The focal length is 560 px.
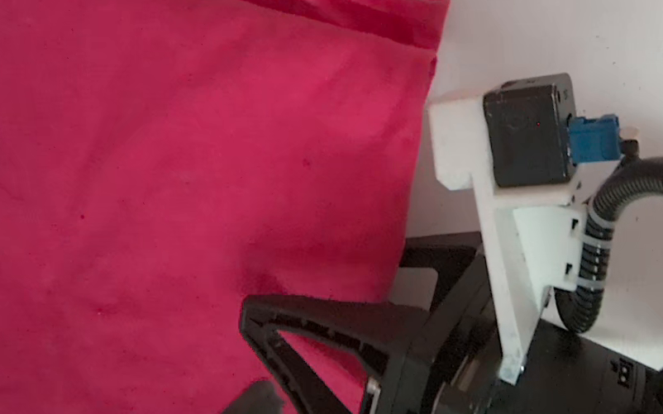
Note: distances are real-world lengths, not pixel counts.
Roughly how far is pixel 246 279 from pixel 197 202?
0.127 ft

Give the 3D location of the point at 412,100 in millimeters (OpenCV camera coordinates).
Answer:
(39, -48, 271)

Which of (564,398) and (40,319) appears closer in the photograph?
(564,398)

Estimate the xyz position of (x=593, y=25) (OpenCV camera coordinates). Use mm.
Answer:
(141, -92, 273)

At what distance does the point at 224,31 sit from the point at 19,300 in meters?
0.124

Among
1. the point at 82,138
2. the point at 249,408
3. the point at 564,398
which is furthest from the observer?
the point at 82,138

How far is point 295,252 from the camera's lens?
28.2 cm

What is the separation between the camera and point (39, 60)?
0.260 meters

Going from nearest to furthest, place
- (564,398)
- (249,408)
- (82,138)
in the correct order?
(249,408)
(564,398)
(82,138)

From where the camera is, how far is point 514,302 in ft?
0.560

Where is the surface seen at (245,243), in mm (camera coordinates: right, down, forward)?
(-34, 13, 280)

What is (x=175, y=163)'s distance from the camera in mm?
272

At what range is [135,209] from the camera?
0.275 metres

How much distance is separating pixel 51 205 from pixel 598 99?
0.254m

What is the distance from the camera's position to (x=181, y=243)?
278 mm

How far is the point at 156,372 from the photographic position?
285 millimetres

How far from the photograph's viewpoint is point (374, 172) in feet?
0.907

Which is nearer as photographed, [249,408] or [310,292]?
[249,408]

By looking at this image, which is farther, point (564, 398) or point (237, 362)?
point (237, 362)

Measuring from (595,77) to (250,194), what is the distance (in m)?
0.184

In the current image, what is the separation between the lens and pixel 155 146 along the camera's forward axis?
0.888 ft

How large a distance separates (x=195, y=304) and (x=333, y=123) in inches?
3.63

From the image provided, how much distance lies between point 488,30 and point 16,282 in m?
0.221
